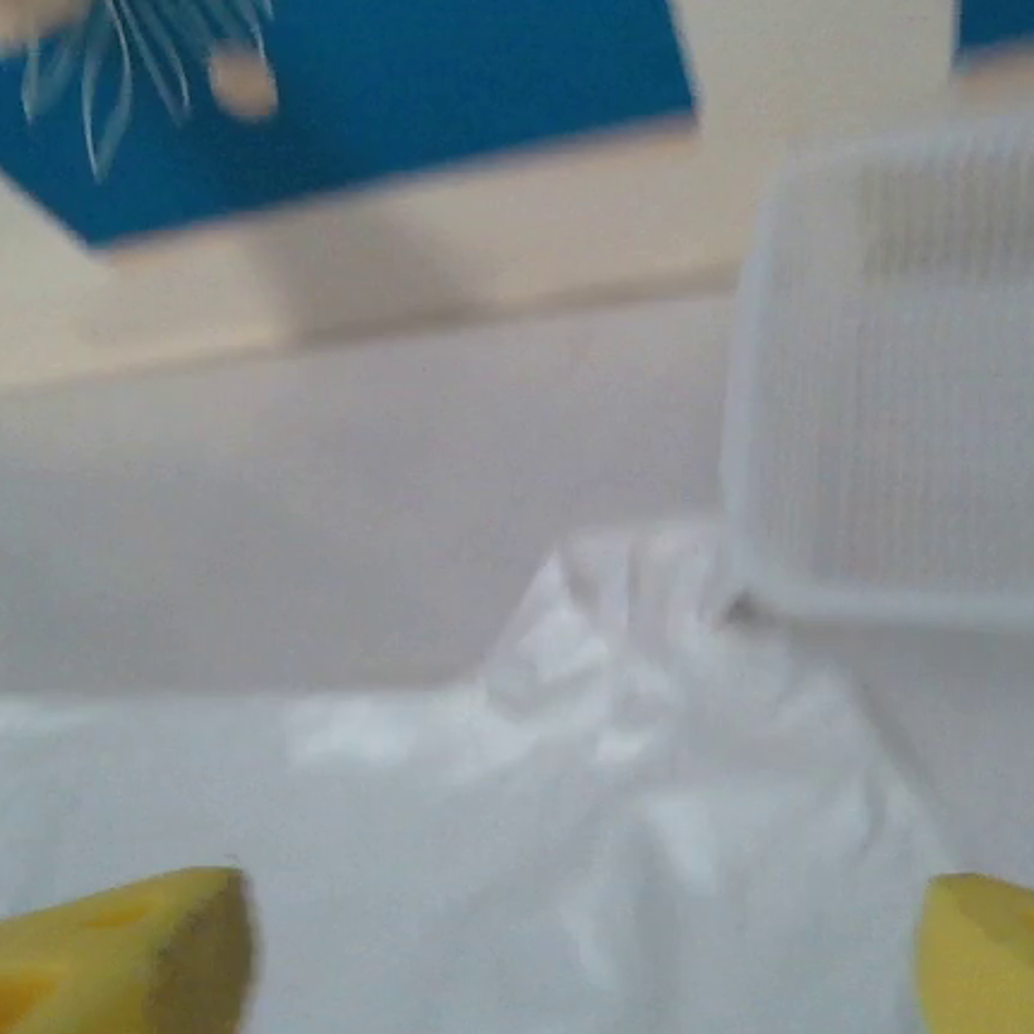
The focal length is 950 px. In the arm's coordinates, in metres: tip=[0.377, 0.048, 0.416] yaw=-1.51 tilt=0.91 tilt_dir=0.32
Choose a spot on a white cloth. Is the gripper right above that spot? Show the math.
White cloth: at (588, 893)
Spot straight below the gripper: (835, 962)
Offset right in the image: about -0.123 m
Offset up in the image: about 0.033 m
Image right, in the arm's axes = (cos(yaw), sin(yaw)) = (cos(-1.51), sin(-1.51)) = (0.061, -0.998)
Image up, in the arm's axes = (-sin(yaw), cos(yaw)) = (0.998, 0.061)
Move = offset right * image right + offset up * image up = -0.123 * (0.061, -0.998) + 0.033 * (0.998, 0.061) = (0.025, 0.125) m
New position = tip + move = (0.377, 0.048) + (0.025, 0.125) = (0.402, 0.173) m
Length of the move = sqrt(0.025^2 + 0.125^2) = 0.127 m
Lined up (within 0.02 m)? 0.127 >= 0.02, so no
